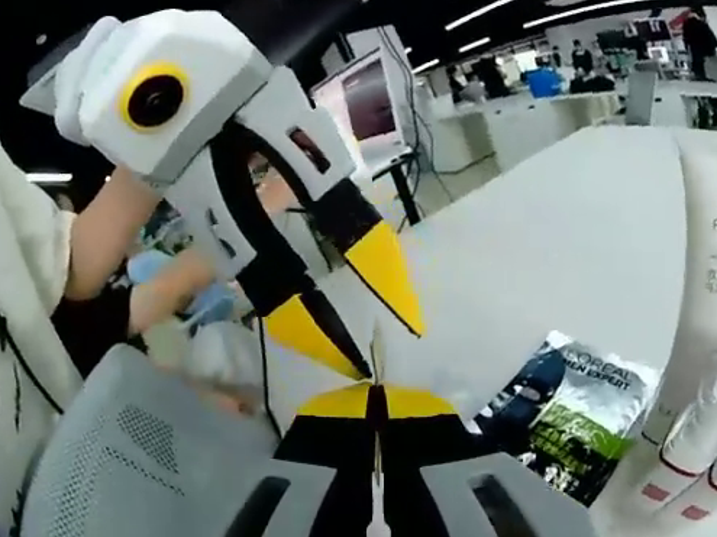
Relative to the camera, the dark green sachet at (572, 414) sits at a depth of 15.7 cm.
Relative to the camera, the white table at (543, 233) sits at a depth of 37.4 cm.
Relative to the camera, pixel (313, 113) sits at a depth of 11.7 cm.
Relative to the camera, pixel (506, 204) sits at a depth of 50.5 cm.
